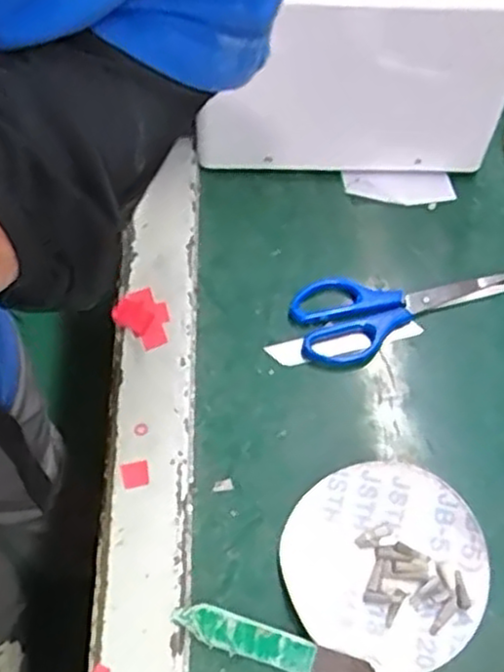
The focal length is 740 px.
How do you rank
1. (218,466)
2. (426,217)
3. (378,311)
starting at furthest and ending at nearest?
(426,217)
(378,311)
(218,466)

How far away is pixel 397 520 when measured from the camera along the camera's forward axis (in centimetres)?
43.1

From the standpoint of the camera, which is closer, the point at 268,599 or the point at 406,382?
the point at 268,599

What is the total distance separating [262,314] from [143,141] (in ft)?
0.83

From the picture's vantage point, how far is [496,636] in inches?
15.99

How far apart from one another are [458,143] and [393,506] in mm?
280

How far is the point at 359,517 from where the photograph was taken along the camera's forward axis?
0.43m

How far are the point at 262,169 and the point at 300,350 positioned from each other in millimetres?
156

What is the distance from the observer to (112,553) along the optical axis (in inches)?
16.31

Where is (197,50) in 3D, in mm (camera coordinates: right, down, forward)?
(-19, -101, 268)

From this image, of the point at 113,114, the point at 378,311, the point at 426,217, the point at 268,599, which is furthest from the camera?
the point at 426,217

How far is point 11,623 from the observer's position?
1.04 meters

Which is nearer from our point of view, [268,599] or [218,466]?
[268,599]

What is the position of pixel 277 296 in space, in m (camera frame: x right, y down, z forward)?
(0.018, -0.027, 0.522)

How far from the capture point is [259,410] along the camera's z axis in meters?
0.48

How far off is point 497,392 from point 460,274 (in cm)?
9.2

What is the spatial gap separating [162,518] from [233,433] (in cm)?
7.2

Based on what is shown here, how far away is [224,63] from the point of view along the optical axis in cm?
28.3

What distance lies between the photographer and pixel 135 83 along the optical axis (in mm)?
252

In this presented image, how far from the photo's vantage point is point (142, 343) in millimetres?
484

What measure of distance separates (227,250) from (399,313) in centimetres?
13.0

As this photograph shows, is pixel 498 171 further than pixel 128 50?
Yes

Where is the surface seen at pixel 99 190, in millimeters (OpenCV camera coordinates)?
(-49, -47, 245)
